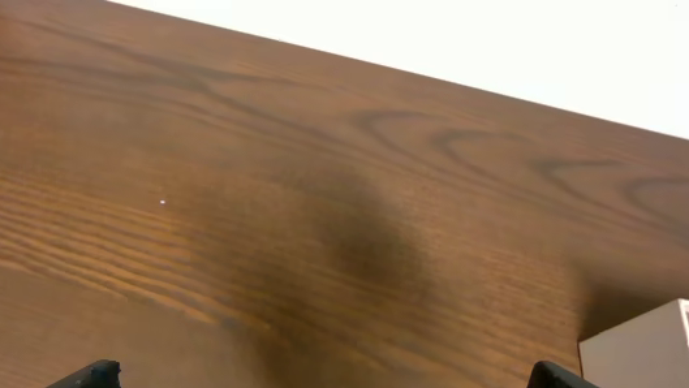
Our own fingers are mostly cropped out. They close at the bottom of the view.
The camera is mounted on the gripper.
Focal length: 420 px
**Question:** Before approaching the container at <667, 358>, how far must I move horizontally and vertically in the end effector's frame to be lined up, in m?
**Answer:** 0.223 metres to the right, 0.117 metres down.

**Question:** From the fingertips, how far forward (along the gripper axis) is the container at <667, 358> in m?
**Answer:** 0.136 metres.

